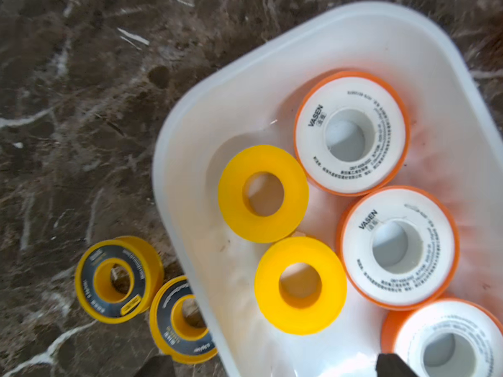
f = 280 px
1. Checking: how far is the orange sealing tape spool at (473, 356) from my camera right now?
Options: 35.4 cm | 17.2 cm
17.2 cm
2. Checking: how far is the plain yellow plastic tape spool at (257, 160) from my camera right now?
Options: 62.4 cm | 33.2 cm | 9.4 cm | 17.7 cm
17.7 cm
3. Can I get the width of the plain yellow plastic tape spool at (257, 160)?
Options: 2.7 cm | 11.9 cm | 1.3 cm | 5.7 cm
5.7 cm
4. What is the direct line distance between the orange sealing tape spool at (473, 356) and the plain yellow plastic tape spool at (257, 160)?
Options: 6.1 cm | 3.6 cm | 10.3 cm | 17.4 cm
17.4 cm
